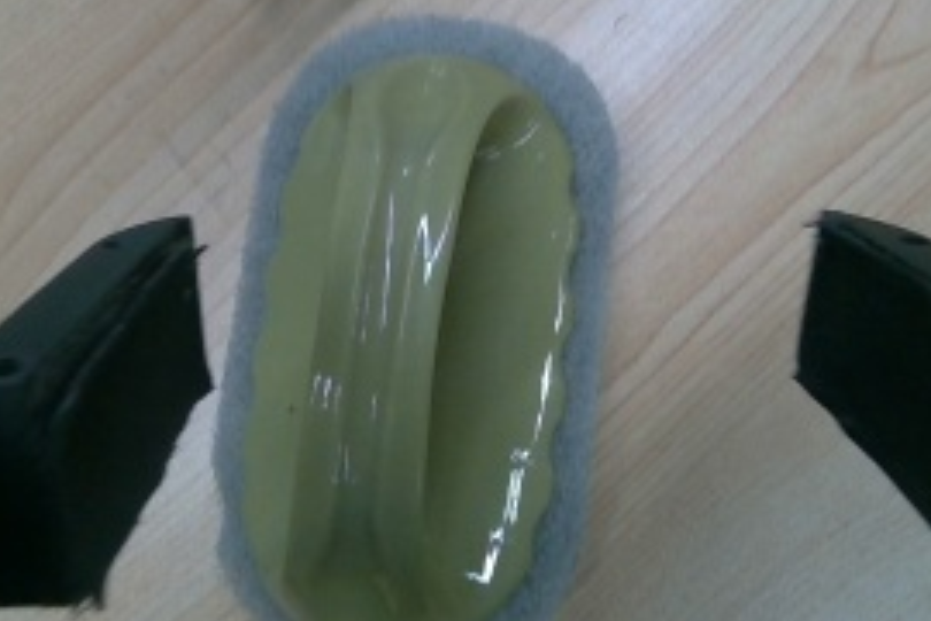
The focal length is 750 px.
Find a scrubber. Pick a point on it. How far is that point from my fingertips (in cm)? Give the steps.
Where the fingertips would meet: pixel (488, 260), depth ≈ 11.4 cm
Scrubber: pixel (412, 377), depth ≈ 12.5 cm
Forward = object depth − fingertip depth = 12.5 − 11.4 = 1.1 cm
Right of the fingertips ≈ -1.2 cm
Down from the fingertips ≈ 2.0 cm
Straight-line distance = √(forward² + right² + down²) = √(1.1² + (-1.2)² + 2.0²) = 2.6 cm
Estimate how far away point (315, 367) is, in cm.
13.0
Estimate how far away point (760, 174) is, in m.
0.18
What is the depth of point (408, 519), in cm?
12.5
